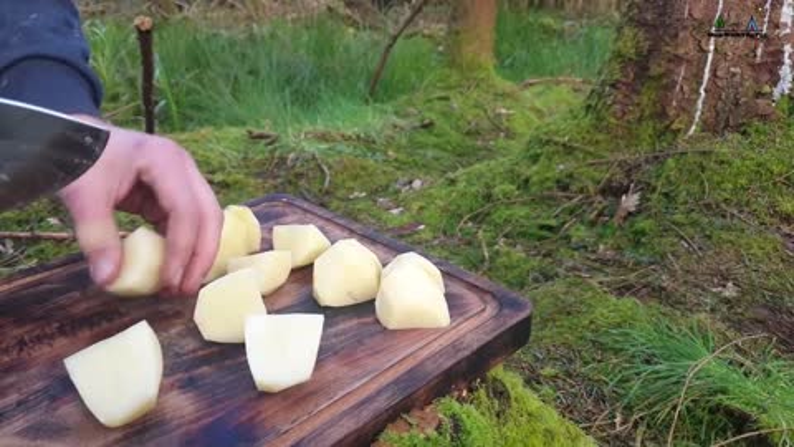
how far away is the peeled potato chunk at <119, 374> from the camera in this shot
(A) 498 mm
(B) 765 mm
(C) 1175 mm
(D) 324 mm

(A)

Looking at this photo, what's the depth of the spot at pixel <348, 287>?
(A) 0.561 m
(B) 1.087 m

(A)

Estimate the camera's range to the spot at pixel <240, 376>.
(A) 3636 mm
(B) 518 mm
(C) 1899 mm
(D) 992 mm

(B)

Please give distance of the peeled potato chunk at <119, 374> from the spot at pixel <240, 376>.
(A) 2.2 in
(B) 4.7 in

(A)

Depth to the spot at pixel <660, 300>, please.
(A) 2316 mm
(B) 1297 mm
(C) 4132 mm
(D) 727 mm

(D)

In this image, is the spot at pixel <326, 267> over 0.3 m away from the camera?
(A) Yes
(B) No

(A)

